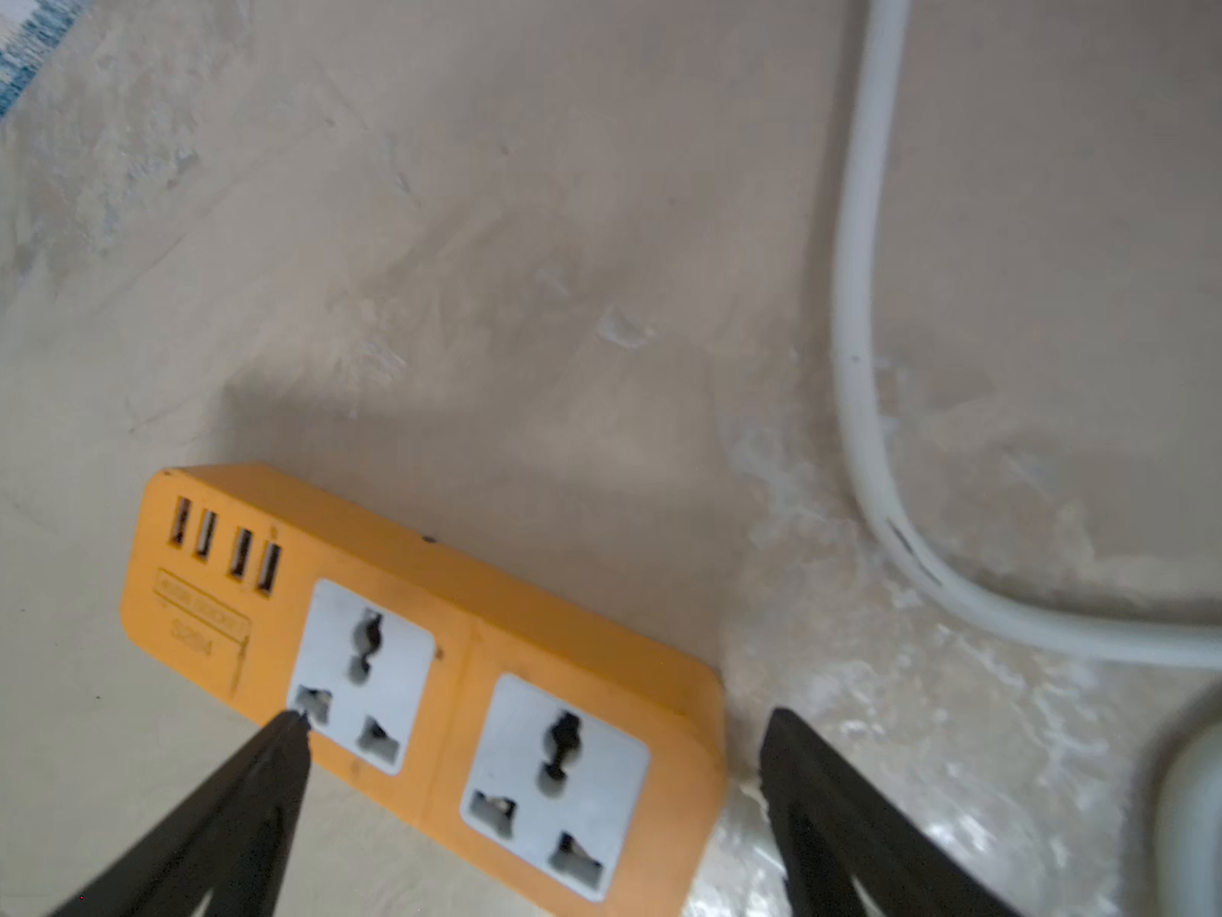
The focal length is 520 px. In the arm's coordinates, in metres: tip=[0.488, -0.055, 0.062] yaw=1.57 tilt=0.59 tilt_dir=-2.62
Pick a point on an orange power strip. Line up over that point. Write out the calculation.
Orange power strip: pixel (509, 636)
Going straight down, the gripper lands at: (560, 714)
Gap right in the image ≈ -0.011 m
Gap up in the image ≈ 0.015 m
Image right, in the arm's axes = (cos(yaw), sin(yaw)) = (cos(1.57), sin(1.57)) = (0.001, 1.000)
Image up, in the arm's axes = (-sin(yaw), cos(yaw)) = (-1.000, 0.001)
Move = gap right × image right + gap up × image up = -0.011 × (0.001, 1.000) + 0.015 × (-1.000, 0.001) = (-0.015, -0.011) m
Target = tip + move = (0.488, -0.055) + (-0.015, -0.011) = (0.473, -0.066) m
Distance to move = √((-0.015)² + (-0.011)²) = 0.019 m
Lined up to begin with (within 0.02 m)? 0.019 < 0.02, so yes
